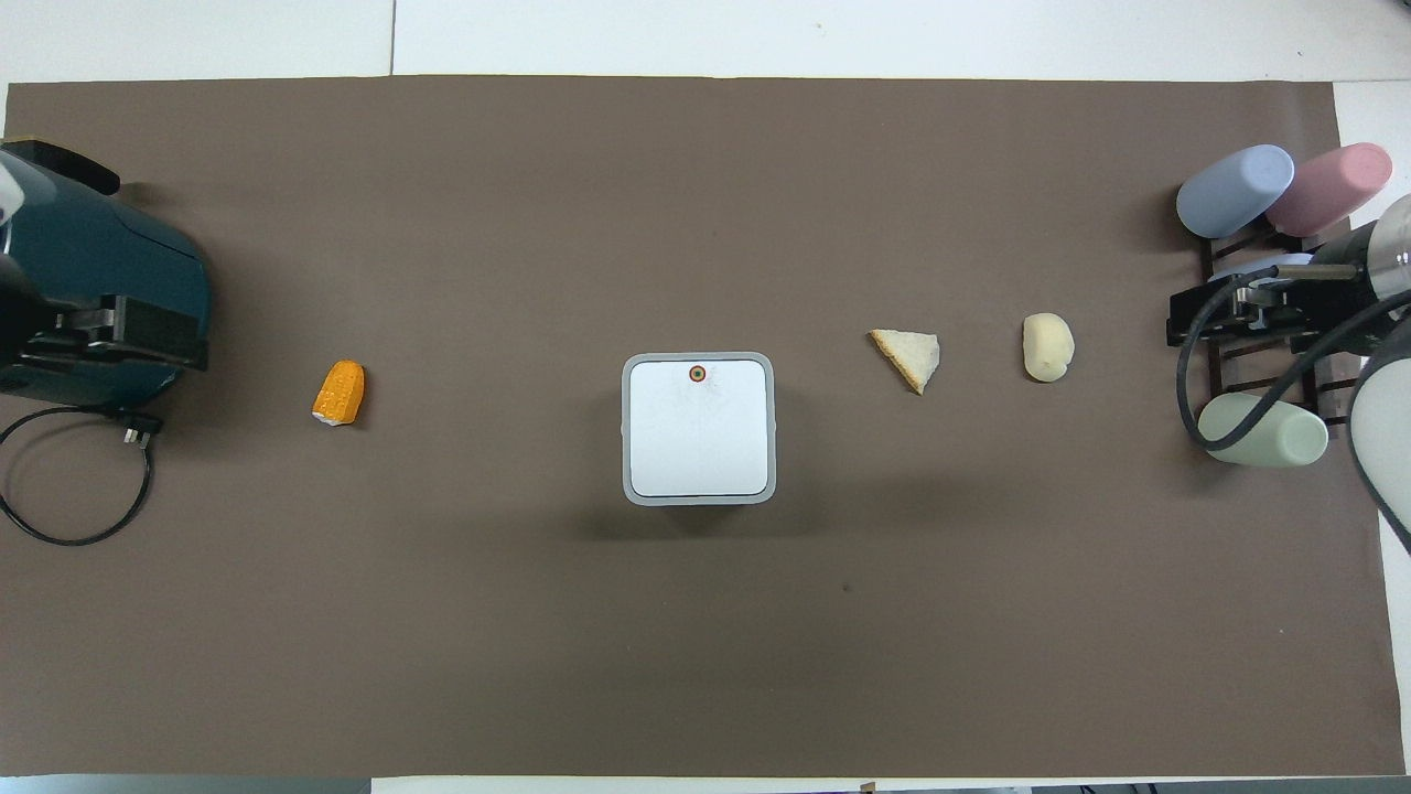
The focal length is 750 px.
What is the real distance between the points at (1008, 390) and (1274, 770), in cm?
49.0
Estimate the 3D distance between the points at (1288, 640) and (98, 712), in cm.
129.3
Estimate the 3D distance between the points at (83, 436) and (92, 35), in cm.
49.1
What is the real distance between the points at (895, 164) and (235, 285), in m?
0.78
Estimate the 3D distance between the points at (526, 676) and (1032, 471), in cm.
60.4
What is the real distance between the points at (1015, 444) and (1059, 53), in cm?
47.7
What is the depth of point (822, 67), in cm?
90.2
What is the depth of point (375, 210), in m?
0.88
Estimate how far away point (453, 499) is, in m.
0.84
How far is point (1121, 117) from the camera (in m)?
0.89
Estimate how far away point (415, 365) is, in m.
0.86
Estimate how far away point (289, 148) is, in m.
0.89
